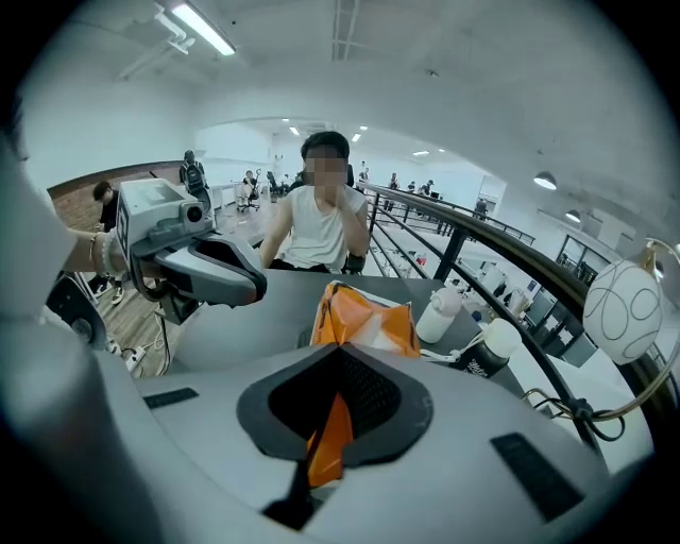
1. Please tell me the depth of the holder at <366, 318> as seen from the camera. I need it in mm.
123 millimeters.
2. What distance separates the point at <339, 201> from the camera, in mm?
626 millimeters.
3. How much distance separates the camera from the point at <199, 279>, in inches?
3.8 inches.
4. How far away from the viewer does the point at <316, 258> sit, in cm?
82.7 centimeters.
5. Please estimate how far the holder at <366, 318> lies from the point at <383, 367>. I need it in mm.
48 millimeters.
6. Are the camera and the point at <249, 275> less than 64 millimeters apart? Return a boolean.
False
